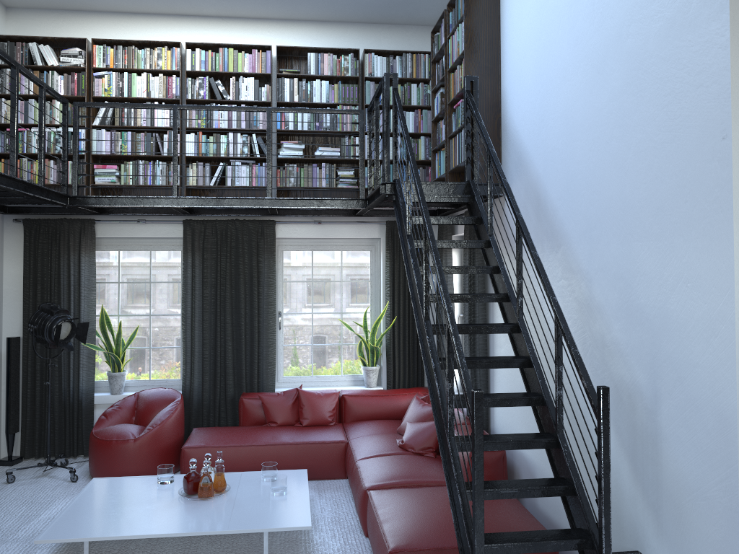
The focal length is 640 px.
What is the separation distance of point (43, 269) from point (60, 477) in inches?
78.8

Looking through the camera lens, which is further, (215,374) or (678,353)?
(215,374)

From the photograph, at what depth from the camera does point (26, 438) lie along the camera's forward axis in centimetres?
625

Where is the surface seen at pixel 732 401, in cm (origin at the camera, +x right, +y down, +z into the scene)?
(135, 56, 237)

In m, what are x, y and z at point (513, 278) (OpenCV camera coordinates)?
(1.06, 0.20, 4.71)

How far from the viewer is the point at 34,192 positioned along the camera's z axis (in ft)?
16.0

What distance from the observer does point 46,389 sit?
6.29 meters

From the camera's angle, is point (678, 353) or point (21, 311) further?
point (21, 311)

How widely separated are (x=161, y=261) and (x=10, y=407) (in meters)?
1.97

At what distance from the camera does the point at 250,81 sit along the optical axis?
6.49m

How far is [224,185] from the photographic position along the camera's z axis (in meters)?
6.68

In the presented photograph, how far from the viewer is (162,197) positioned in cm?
568

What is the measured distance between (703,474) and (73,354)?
573 centimetres

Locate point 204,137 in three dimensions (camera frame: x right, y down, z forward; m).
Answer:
(-1.66, -1.14, 6.42)

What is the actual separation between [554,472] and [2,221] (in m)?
5.75

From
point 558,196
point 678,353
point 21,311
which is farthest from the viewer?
point 21,311

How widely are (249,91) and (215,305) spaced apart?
2.20 metres

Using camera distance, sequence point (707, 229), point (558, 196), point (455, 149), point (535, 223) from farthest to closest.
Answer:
point (455, 149)
point (535, 223)
point (558, 196)
point (707, 229)

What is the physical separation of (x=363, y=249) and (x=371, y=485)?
299 centimetres

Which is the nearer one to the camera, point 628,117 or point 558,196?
point 628,117

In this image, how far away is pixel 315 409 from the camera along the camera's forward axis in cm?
611

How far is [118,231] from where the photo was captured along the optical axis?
654 centimetres

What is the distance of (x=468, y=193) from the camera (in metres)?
4.83
